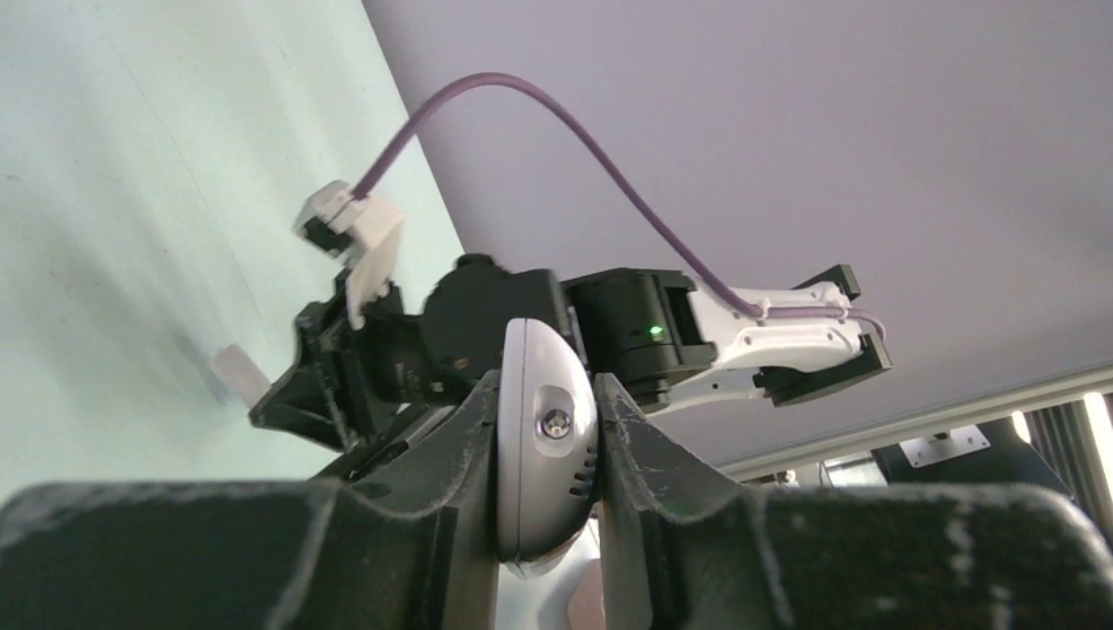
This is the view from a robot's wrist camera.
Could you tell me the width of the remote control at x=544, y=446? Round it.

2 cm

